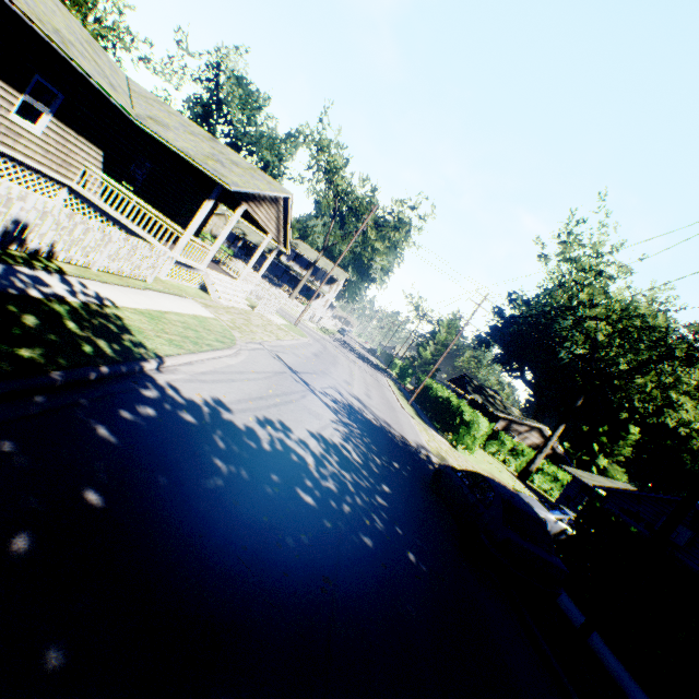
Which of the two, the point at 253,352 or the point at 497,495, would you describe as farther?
the point at 253,352

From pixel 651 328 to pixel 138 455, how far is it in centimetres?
4357

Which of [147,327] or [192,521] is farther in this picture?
[147,327]

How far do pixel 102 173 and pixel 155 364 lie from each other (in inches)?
466

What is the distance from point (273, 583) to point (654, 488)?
82858 mm

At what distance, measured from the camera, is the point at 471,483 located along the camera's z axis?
31.5ft

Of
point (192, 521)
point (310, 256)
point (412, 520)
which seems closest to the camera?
point (192, 521)

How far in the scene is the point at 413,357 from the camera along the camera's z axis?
249ft

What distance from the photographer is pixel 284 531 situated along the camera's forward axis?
4773 mm

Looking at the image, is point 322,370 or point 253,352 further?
point 322,370

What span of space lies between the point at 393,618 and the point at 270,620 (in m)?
1.99

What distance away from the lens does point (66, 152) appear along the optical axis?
42.2 feet

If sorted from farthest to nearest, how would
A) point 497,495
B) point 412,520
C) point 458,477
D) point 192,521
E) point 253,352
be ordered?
point 253,352
point 458,477
point 497,495
point 412,520
point 192,521

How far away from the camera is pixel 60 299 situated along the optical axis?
21.4 feet

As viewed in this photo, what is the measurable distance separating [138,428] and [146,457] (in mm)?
587

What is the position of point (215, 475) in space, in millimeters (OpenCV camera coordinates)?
(-1883, 1775, 4918)

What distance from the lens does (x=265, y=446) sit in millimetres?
6688

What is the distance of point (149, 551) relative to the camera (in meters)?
3.28

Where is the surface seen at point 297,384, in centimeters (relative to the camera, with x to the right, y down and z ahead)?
(-184, 126, 1238)

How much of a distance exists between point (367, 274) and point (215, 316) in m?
68.2

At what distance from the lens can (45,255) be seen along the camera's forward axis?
7969 mm

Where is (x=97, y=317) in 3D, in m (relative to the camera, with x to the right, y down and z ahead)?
(-4.92, -0.63, 6.82)

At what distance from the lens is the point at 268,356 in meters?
13.4
